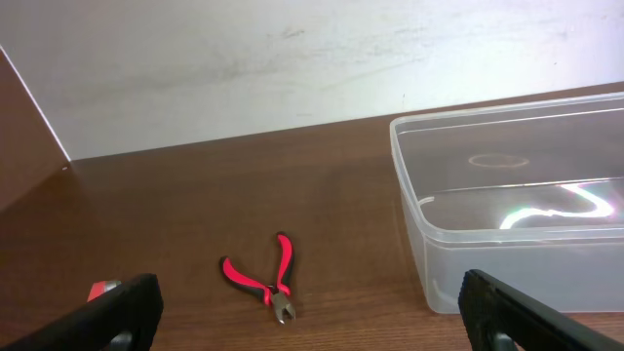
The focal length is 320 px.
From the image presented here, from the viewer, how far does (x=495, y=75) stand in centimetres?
56.7

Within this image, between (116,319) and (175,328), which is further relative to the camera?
(175,328)

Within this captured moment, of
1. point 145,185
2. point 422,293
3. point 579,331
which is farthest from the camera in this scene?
point 145,185

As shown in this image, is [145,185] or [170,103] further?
[170,103]

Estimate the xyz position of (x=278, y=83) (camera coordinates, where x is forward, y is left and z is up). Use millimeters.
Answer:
(579, 64, 170)

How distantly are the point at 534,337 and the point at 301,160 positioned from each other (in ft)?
1.485

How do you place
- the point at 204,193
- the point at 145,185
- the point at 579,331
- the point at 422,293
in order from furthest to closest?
the point at 145,185
the point at 204,193
the point at 422,293
the point at 579,331

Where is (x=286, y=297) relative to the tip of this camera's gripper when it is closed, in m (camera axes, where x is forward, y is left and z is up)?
(0.188, 0.024, -0.075)

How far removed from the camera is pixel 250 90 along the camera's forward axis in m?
0.586

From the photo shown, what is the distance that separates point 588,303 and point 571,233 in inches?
3.14

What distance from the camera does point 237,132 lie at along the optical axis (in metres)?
0.630

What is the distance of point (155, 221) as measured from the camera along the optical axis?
42.8cm

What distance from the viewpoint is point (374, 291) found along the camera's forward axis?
283 millimetres

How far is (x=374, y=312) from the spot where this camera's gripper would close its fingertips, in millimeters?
196

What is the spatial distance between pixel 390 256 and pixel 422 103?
380 millimetres

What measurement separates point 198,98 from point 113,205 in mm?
239

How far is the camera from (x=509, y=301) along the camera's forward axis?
0.073 metres

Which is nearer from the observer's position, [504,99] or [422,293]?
[422,293]

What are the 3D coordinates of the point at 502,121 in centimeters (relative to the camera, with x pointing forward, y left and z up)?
(33.1, -19.9, 5.8)

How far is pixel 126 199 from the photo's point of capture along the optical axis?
492mm

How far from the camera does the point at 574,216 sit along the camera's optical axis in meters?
0.316

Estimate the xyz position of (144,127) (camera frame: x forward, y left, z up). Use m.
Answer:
(0.627, 0.336, 0.098)

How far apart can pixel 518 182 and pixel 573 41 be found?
1.166 feet

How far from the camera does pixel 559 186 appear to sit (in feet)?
1.169

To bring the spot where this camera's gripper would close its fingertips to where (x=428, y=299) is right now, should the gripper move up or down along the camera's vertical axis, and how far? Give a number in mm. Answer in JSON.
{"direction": "down", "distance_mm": 66}

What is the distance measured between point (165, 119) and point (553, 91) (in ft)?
2.415

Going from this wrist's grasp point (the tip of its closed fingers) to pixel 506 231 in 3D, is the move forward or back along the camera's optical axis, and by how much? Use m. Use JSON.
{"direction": "forward", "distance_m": 0.105}
